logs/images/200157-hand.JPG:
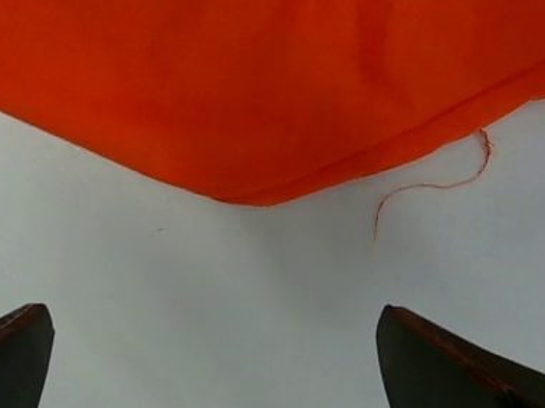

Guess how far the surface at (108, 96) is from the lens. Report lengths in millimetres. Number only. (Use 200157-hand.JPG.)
228

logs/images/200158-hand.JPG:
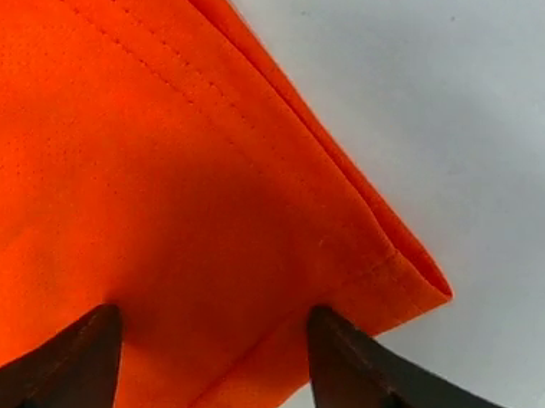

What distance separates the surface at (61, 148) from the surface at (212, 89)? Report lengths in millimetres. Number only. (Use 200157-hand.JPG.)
76

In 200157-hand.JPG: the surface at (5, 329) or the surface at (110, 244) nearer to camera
surface at (5, 329)

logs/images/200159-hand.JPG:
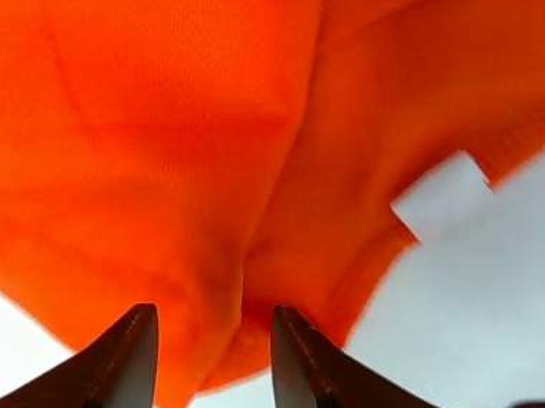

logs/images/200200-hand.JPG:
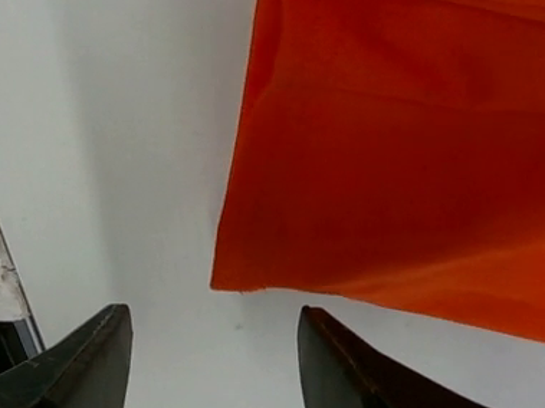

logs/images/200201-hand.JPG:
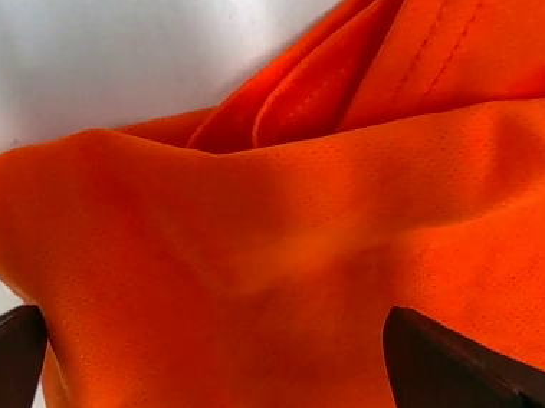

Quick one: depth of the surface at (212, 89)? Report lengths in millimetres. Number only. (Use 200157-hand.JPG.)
232

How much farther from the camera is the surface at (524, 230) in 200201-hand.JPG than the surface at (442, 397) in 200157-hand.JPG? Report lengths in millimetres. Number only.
47

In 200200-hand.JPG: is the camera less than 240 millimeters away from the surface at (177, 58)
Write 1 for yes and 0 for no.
1

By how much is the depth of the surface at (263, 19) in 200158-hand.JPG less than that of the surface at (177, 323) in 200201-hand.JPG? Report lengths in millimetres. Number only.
24

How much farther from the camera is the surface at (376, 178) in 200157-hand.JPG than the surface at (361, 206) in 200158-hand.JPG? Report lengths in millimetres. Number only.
133

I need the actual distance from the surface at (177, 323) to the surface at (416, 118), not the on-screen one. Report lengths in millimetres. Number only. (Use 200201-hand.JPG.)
76

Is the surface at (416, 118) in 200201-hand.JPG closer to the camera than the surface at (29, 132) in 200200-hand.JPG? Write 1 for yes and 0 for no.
1

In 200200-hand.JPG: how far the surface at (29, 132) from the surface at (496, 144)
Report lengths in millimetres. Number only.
137

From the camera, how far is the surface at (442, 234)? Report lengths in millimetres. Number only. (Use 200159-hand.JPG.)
179

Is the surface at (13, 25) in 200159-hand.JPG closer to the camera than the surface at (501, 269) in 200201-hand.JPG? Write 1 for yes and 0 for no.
1

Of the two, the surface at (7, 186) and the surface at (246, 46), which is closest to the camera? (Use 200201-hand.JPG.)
surface at (7, 186)

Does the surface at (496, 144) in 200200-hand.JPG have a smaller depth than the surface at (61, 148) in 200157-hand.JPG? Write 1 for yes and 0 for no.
1

